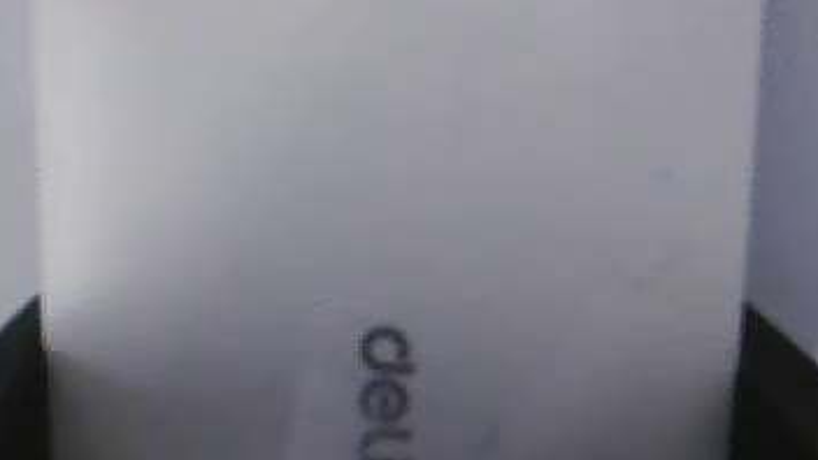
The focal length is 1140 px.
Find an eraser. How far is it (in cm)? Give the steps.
Location: (403, 75)
Opposite edges: (40, 182), (749, 182)
Size in the image = 749 - 40 = 709 px
Real size ≈ 6.0 cm
Distance = focal length × real size / size in the image = 1140 × 6.0 / 709 = 9.6 cm
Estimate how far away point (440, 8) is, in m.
0.09
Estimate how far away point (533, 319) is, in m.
0.10
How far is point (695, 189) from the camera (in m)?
0.10
